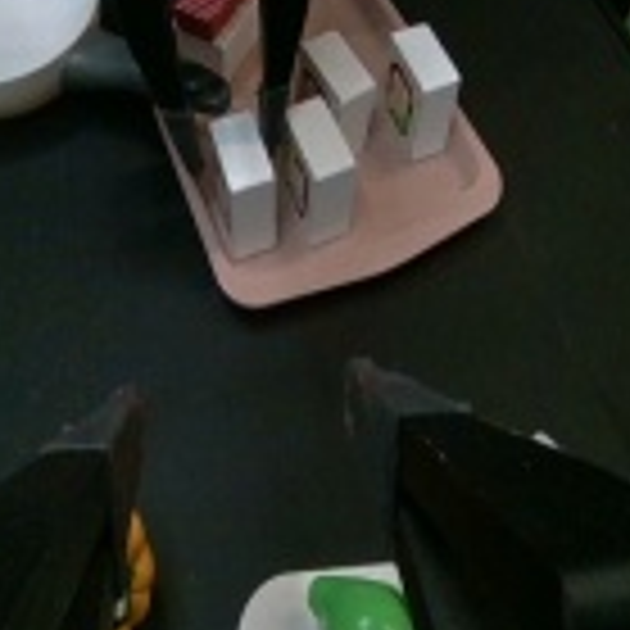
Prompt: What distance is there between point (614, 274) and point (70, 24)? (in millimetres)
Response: 285 millimetres.

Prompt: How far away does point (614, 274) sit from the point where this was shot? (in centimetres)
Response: 33.4 centimetres.

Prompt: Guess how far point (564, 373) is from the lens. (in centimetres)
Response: 30.8 centimetres.

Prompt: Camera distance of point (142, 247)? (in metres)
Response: 0.317 metres.

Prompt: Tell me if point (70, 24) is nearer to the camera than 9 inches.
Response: No.

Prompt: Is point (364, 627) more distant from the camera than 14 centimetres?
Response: Yes.

